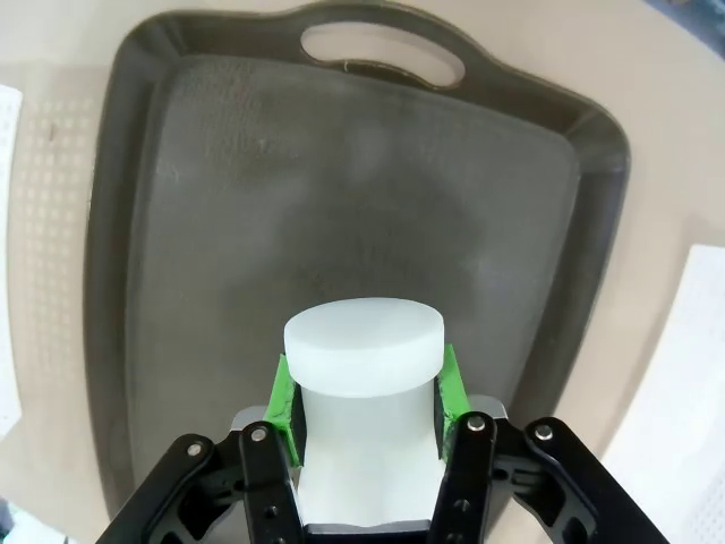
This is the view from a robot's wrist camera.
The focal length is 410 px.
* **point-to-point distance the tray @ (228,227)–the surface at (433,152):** 11.8 cm
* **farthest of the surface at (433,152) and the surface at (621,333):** the surface at (621,333)
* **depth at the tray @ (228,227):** 21.6 cm
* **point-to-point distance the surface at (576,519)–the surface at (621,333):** 20.8 cm
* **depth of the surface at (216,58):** 19.0 cm
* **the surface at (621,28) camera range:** 18.6 cm
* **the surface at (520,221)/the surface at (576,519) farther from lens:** the surface at (520,221)
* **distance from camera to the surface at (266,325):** 23.1 cm
